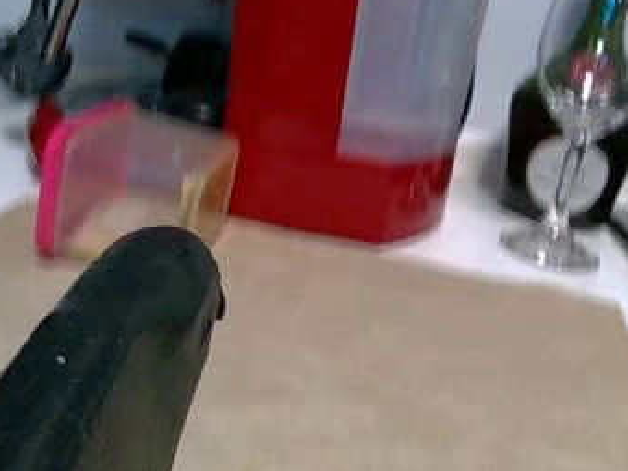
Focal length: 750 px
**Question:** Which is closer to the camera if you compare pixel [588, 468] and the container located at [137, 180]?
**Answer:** pixel [588, 468]

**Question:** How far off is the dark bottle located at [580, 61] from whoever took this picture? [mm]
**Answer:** 450 mm

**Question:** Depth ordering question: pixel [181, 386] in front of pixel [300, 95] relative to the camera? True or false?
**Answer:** true

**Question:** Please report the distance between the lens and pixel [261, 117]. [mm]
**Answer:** 430 mm

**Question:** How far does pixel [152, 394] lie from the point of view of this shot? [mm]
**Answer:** 79 mm

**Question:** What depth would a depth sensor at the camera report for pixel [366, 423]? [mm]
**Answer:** 264 mm

